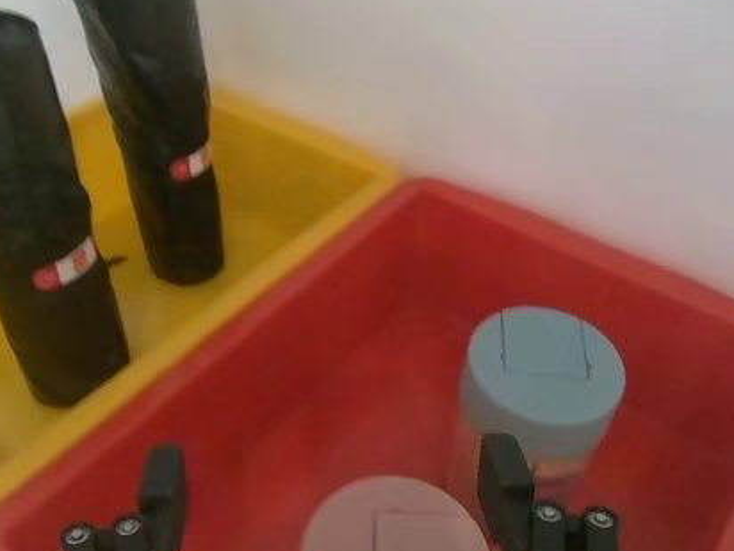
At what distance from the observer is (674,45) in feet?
0.84

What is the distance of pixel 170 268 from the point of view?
34.6 centimetres

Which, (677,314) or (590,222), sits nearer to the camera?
(677,314)

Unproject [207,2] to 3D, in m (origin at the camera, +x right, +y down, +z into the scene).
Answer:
(-0.084, -0.144, 0.368)

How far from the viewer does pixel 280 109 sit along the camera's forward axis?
1.240 ft

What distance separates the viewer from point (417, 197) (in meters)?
0.32

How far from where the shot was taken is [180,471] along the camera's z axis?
0.16 metres

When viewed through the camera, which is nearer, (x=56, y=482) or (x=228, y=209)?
(x=56, y=482)

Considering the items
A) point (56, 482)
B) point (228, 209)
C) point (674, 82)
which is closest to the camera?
point (56, 482)

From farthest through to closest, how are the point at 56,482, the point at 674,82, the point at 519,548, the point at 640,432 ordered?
the point at 640,432, the point at 674,82, the point at 56,482, the point at 519,548

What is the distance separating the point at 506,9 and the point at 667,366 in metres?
0.15

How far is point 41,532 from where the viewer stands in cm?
19.9

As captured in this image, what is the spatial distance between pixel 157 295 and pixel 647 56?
24.0 centimetres

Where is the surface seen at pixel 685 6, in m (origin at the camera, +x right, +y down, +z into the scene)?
(0.106, -0.090, 0.249)

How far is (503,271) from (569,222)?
0.04 m

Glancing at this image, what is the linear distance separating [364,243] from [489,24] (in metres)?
0.10

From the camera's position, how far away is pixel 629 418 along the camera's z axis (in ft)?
0.99

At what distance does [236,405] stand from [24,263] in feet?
0.30

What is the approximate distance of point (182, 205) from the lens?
0.33 m

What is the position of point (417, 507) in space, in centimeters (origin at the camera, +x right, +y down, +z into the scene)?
(1.3, 6.2, 18.5)

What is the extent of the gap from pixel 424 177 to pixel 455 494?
0.465 ft

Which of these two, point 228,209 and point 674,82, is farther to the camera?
point 228,209

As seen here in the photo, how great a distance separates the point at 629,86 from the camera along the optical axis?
0.27 meters
